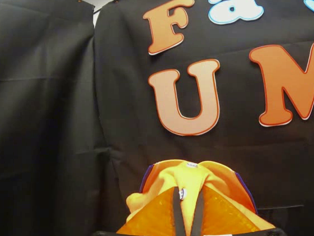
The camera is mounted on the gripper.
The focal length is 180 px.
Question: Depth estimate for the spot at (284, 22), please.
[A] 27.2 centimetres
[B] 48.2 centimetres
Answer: [B] 48.2 centimetres

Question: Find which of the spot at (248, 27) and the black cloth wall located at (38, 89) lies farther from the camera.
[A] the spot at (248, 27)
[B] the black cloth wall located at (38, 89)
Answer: [B] the black cloth wall located at (38, 89)

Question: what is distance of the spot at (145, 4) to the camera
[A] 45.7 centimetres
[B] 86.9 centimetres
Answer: [B] 86.9 centimetres

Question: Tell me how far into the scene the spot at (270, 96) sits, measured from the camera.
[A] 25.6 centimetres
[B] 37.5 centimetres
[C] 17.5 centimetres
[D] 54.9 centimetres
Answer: [D] 54.9 centimetres

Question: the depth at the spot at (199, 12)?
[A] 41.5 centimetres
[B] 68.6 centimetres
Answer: [B] 68.6 centimetres

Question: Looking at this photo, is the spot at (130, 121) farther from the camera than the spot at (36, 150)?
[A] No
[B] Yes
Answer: [B] Yes

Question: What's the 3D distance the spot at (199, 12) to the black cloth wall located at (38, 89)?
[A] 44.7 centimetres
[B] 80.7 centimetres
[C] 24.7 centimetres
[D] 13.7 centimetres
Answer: [B] 80.7 centimetres

